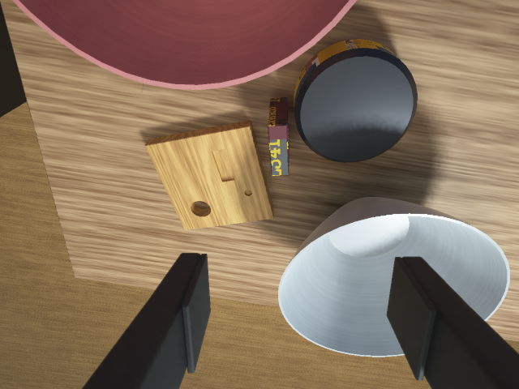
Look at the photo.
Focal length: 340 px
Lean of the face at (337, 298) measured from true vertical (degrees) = 31
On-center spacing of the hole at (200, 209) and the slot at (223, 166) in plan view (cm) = 5.5
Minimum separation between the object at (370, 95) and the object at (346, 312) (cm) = 3.3
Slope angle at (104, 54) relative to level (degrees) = 88
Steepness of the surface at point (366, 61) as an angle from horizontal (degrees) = 1
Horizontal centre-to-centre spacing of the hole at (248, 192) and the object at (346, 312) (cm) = 12.7
